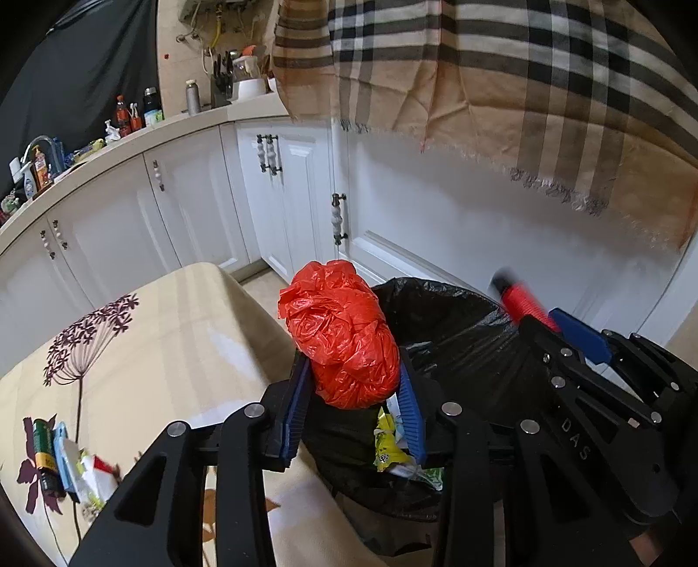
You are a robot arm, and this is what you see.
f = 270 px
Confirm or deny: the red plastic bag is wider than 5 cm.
No.

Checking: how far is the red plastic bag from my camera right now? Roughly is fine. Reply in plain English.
The photo places the red plastic bag at a depth of 11 cm.

